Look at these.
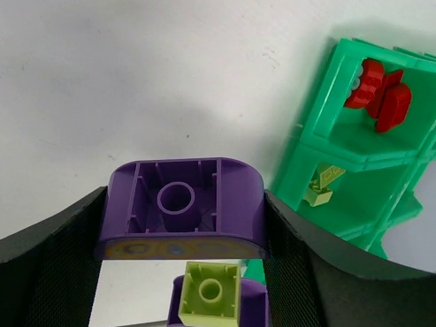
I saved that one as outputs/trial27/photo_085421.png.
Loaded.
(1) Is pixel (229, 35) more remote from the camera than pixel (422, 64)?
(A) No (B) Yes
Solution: A
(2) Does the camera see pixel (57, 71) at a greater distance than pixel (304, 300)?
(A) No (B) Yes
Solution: B
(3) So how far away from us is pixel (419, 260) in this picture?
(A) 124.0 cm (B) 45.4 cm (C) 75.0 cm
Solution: C
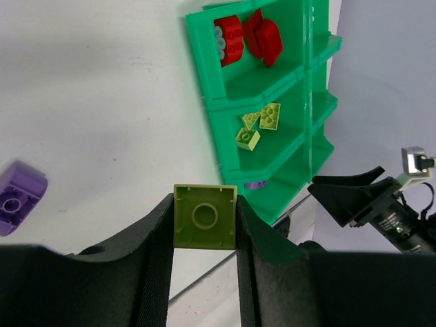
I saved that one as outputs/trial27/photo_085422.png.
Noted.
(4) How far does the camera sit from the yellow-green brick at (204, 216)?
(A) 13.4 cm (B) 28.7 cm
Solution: A
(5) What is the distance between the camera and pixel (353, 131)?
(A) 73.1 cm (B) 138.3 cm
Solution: A
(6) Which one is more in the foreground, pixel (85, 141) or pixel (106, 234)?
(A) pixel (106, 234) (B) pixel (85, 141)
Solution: B
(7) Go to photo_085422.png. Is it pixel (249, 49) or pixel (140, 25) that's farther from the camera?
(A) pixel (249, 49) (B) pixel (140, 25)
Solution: A
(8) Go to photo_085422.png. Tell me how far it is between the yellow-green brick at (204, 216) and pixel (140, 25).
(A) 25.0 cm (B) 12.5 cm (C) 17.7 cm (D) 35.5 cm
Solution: A
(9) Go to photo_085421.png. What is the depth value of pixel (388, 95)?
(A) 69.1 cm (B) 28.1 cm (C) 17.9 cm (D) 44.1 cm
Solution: D
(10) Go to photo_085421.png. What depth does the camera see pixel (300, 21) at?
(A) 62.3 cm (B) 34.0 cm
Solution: B
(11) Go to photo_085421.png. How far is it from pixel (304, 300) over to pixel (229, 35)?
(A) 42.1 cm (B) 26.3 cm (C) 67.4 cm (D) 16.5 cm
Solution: B
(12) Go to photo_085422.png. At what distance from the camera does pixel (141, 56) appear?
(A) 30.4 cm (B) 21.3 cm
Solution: A
